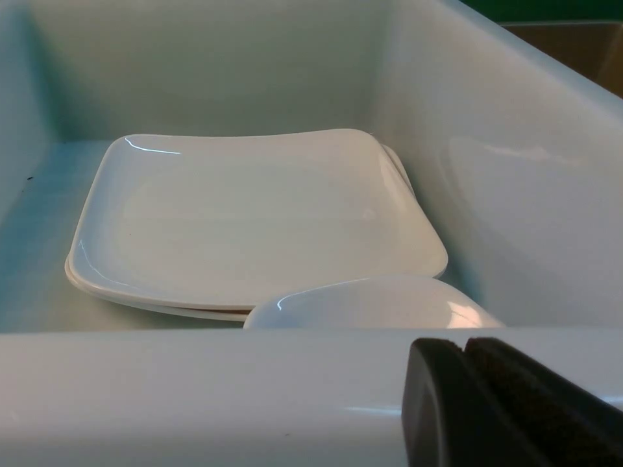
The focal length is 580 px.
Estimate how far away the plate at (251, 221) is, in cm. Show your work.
Physical size ≈ 25.2 cm
Edges: (75, 230), (429, 221)
Size in pixels = √((429 - 75)² + (230 - 221)²) = 354 px
Depth = focal length × physical size / size in pixels = 580 × 25.2 / 354 = 41.3 cm
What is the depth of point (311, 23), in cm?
52.9
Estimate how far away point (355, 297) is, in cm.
32.1
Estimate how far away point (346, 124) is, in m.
0.585
